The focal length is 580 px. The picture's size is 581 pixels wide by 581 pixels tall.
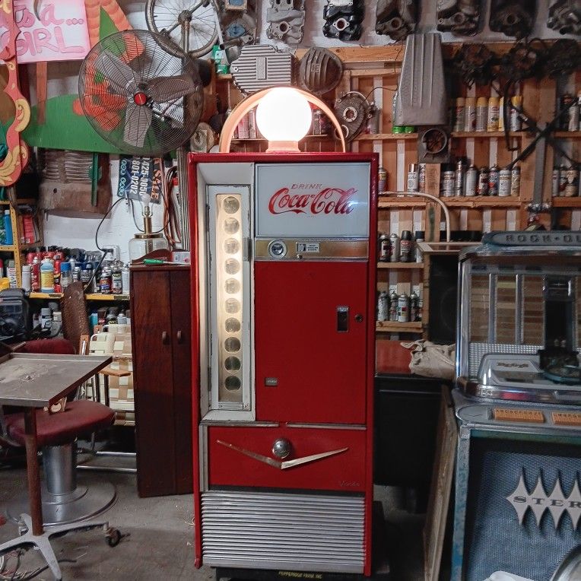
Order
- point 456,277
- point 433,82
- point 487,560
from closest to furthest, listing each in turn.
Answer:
point 487,560 → point 456,277 → point 433,82

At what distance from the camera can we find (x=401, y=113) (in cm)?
402

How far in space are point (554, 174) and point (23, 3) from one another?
4079 millimetres

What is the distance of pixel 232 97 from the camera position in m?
4.39

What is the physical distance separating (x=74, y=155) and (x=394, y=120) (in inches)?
96.6

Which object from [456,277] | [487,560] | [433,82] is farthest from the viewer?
[433,82]

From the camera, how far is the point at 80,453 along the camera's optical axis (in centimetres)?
409

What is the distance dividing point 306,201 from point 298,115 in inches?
18.6

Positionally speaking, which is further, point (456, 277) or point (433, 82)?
point (433, 82)

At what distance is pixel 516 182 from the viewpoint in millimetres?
4141

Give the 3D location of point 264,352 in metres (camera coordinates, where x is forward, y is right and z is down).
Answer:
(2.51, -0.11, 0.27)

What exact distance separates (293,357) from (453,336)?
116cm

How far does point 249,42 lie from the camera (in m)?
4.33

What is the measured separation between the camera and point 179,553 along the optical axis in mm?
2988

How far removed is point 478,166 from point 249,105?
7.28 ft

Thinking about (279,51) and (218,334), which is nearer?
(218,334)

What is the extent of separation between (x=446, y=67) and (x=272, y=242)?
249cm

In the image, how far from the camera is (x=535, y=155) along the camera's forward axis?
4.09 m

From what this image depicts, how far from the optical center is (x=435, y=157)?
4164 millimetres

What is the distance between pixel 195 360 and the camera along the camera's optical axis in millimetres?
2529

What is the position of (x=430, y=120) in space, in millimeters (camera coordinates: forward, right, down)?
(3980, 959, -1162)

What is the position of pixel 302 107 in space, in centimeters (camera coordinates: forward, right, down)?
(262, 5, -82)

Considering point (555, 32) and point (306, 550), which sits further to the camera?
point (555, 32)
